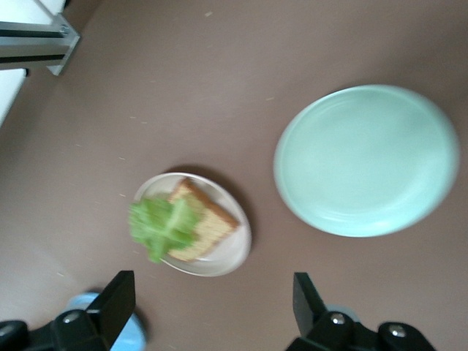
Am I, at my fingertips, closer than 560 millimeters to the lettuce at pixel [163, 224]?
[a] Yes [b] No
[a] Yes
Operator question: is the round mint green plate at pixel [366, 160] to the gripper's left in this view?
[a] No [b] Yes
[a] No
In which lateral direction, left or right, does the bread slice at pixel [216, 223] sit relative to the gripper?
[a] right [b] left
[b] left
How much more must the gripper move forward for its fingers to be level with the bread slice at pixel [216, 223]?
[a] 275 millimeters [b] 143 millimeters
[a] 275 millimeters
image from the wrist: is it up or down to get on the round mint green plate at pixel [366, 160]
[a] up [b] down
[a] up
What is the depth gap between the gripper fingertips and the round mint green plate at pixel [366, 160], along the approach direction only?
[a] 341 millimeters [b] 198 millimeters
[b] 198 millimeters
